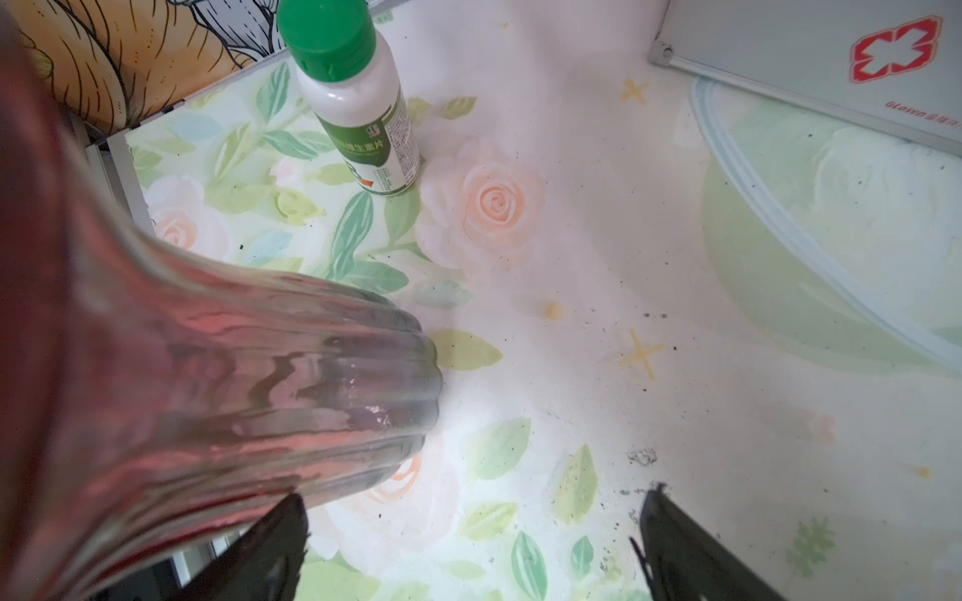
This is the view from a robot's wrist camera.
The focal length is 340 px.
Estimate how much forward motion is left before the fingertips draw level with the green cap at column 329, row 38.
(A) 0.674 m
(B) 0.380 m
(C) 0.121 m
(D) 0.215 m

(C)

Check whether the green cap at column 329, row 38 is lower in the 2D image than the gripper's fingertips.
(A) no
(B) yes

(A)

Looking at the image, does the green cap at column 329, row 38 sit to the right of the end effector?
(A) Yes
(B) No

(B)

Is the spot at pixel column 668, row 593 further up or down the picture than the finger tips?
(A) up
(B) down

(B)

